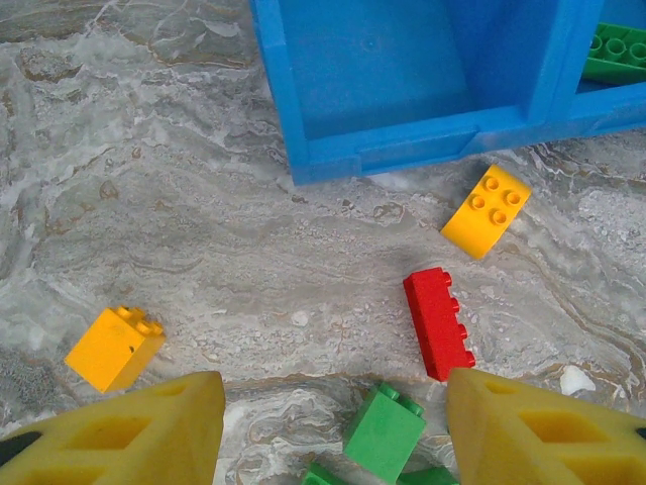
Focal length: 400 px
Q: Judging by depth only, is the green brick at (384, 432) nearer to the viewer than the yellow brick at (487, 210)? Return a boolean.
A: true
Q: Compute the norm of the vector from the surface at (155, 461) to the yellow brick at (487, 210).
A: approx. 24.0 cm
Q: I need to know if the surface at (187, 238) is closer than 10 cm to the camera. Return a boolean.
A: false
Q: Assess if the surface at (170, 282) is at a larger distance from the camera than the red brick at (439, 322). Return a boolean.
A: true
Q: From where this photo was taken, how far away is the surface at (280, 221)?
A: approx. 27.7 cm
